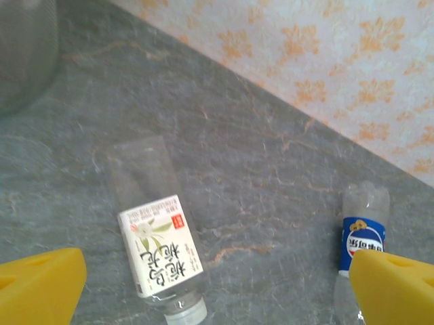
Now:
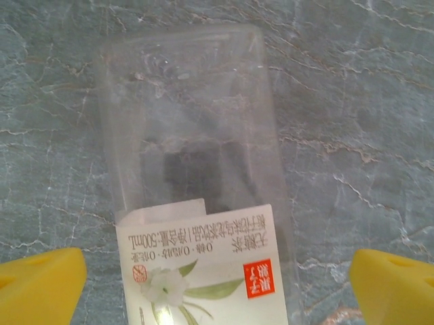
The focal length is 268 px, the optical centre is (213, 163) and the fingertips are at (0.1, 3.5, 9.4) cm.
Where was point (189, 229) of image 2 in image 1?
[149, 207]
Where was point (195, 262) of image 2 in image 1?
[153, 219]
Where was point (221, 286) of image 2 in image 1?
[164, 226]
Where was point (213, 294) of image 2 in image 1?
[162, 229]
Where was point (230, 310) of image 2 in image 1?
[169, 234]
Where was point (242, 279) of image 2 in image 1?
[171, 222]
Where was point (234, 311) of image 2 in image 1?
[171, 235]
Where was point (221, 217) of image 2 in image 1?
[160, 201]
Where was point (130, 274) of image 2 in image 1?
[129, 229]
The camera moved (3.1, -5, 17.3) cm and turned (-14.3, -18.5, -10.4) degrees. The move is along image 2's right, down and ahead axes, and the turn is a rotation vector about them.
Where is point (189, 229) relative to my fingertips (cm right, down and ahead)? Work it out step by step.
Match in image 1: (149, 207)
Lens distortion: small
Corrected for the turn = (149, 207) rotated by (14.3, 18.5, 10.4) degrees = (236, 135)
Shift in y = 135 - 229 = -94 px
Pixels from centre = 135 - 163 = -28 px
Depth = (focal length * move down - pixels from centre * move ahead) / shift = (268 * (-5) - (-28) * 17.3) / (-94) = (-1340 - (-484.4)) / (-94) = -855.6 / (-94) = 9.1 cm
Right of the camera = (x - centre x) * depth / focal length = (189 - 213) * 9.1 / 268 = -0.8 cm
Down from the camera = (y - centre y) * depth / focal length = (229 - 163) * 9.1 / 268 = 2.2 cm
From the fingertips = (right, down, depth) - fingertips = (-0.8, 2.2, 9.1) - (0.1, 3.5, 9.4) = (-0.9, -1.3, -0.3) cm
Would closing now pinch that exact spot? maybe
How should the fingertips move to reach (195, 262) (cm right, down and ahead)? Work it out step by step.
Match in image 1: (153, 219)
Lens distortion: small
Corrected for the turn = (153, 219) rotated by (14.3, 18.5, 10.4) degrees = (238, 147)
Shift in y = 147 - 262 = -115 px
Pixels from centre = 147 - 163 = -16 px
Depth = (focal length * move down - pixels from centre * move ahead) / shift = (268 * (-5) - (-16) * 17.3) / (-115) = (-1340 - (-276.8)) / (-115) = -1063.2 / (-115) = 9.2 cm
Right of the camera = (x - centre x) * depth / focal length = (195 - 213) * 9.2 / 268 = -0.6 cm
Down from the camera = (y - centre y) * depth / focal length = (262 - 163) * 9.2 / 268 = 3.4 cm
From the fingertips = (right, down, depth) - fingertips = (-0.6, 3.4, 9.2) - (0.1, 3.5, 9.4) = (-0.7, -0.1, -0.2) cm
Would closing now pinch that exact spot? yes
